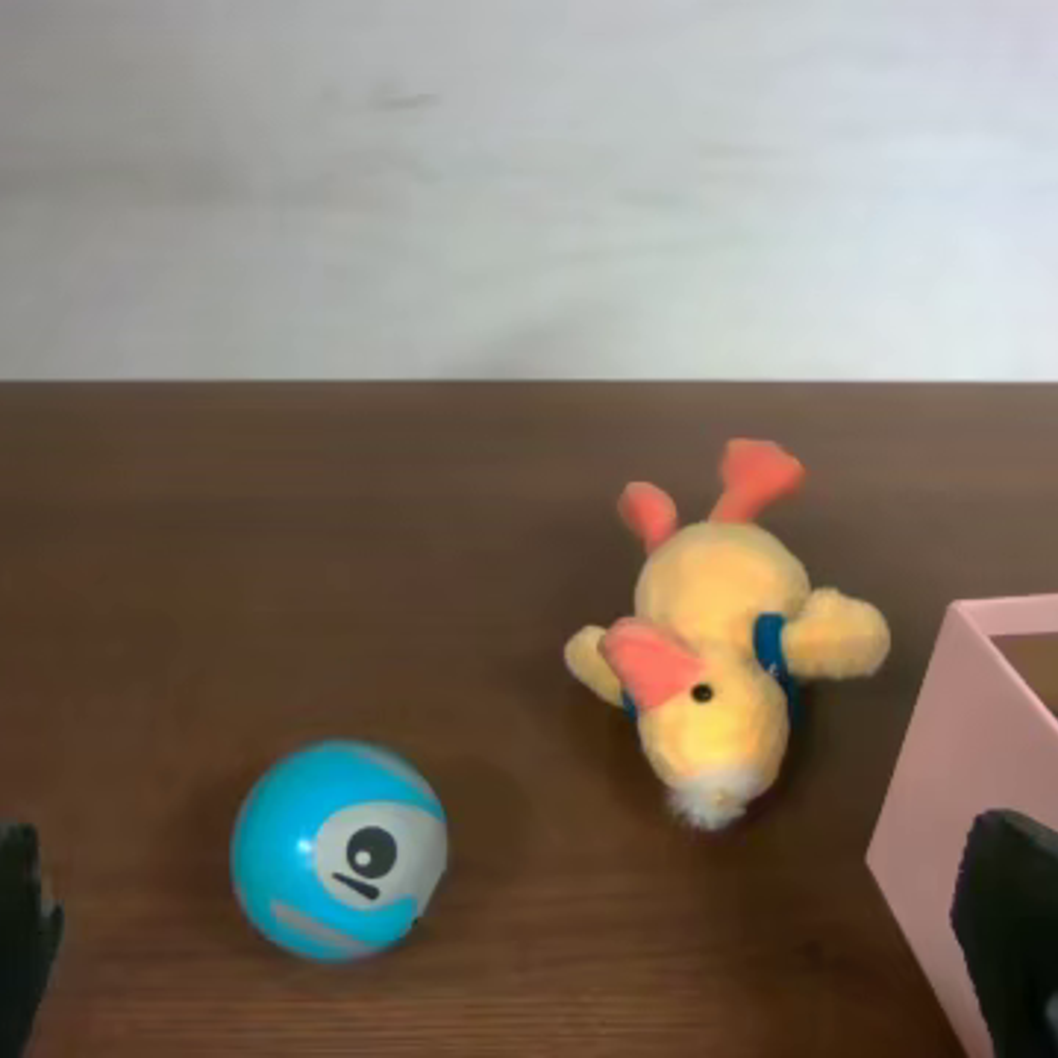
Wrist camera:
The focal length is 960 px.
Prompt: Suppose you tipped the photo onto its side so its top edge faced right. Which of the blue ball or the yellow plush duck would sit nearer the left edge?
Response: The blue ball.

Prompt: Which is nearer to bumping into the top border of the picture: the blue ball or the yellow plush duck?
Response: The yellow plush duck.

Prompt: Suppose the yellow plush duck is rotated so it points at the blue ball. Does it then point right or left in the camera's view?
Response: Left.

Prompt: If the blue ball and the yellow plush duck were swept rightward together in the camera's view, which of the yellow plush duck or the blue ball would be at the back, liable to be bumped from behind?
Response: The blue ball.

